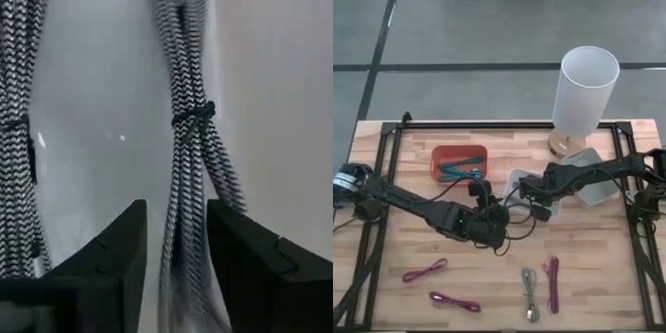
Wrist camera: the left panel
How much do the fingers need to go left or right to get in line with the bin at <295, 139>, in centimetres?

right by 6.5cm

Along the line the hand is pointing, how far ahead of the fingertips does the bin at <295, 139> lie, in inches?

about 2.4in

